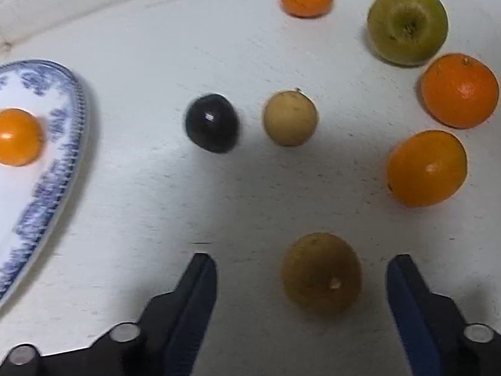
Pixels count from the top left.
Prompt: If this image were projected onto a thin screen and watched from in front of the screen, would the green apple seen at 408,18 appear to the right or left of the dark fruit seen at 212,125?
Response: right

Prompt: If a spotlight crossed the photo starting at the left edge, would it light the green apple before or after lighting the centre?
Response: after

